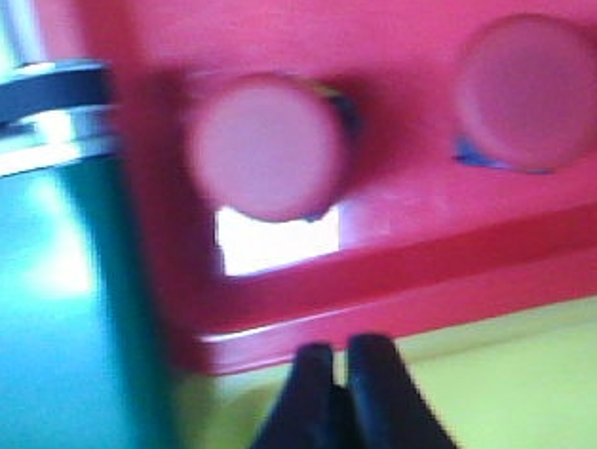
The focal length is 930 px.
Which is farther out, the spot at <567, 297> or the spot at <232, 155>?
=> spot at <567, 297>
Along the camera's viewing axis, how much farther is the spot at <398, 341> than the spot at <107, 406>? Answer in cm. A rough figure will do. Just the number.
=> 5
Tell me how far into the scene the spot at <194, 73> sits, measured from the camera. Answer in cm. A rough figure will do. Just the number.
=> 30
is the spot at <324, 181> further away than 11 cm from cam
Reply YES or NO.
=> YES
